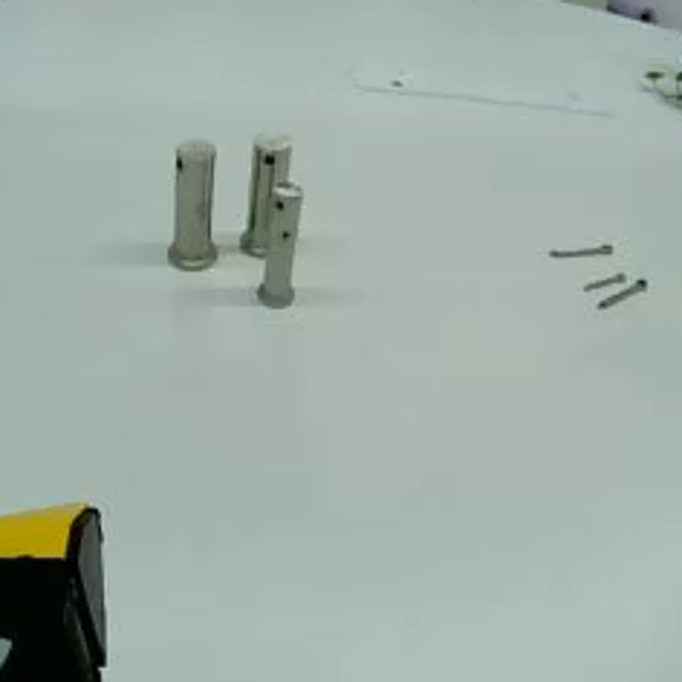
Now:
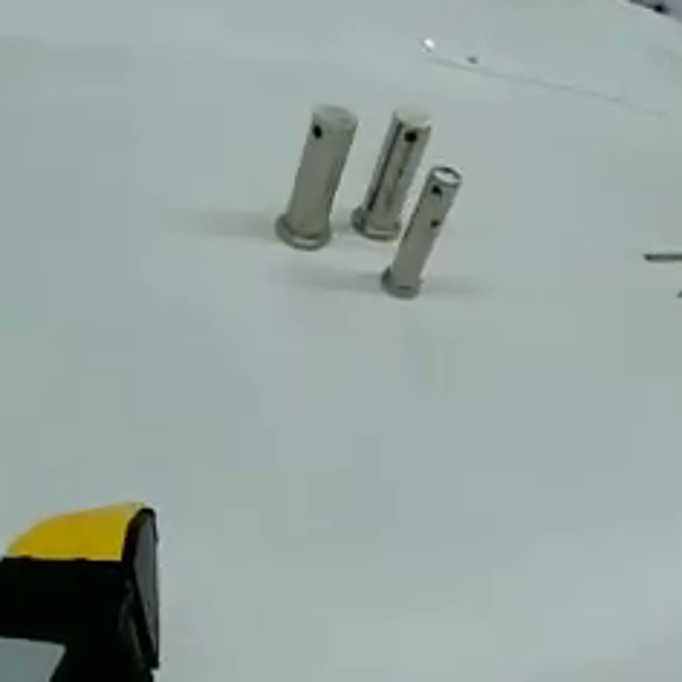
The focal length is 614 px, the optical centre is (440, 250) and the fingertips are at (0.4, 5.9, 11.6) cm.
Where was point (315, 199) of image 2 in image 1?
[192, 225]
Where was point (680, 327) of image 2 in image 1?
[585, 321]
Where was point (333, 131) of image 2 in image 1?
[193, 162]
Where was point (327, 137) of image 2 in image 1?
[189, 168]
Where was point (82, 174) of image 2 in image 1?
[17, 218]
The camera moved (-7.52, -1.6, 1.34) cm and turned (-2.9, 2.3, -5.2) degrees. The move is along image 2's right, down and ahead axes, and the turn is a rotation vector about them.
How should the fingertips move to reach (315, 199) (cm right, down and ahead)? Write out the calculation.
In image 1: (192, 225)
Lens distortion: too large to triangulate
Estimated depth ≈ 27.1 cm
Right of the camera = (x - centre x) · depth / focal length = (315 - 440) · 27.1 / 614 = -5.5 cm
Down from the camera = (y - centre y) · depth / focal length = (199 - 250) · 27.1 / 614 = -2.3 cm
From the fingertips = (right, down, depth) - fingertips = (-5.5, -2.3, 27.1) - (0.4, 5.9, 11.6) = (-5.9, -8.2, 15.5) cm
If I closed now, would that point be between the fingertips? no
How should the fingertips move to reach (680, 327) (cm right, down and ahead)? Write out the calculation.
In image 1: (585, 321)
Lens distortion: too large to triangulate
Estimated depth ≈ 33.9 cm
Right of the camera ≈ 14.1 cm
Down from the camera ≈ 4.6 cm
From the fingertips = (right, down, depth) - fingertips = (14.1, 4.6, 33.9) - (0.4, 5.9, 11.6) = (13.7, -1.3, 22.3) cm
If I closed now, would that point be between the fingertips? no
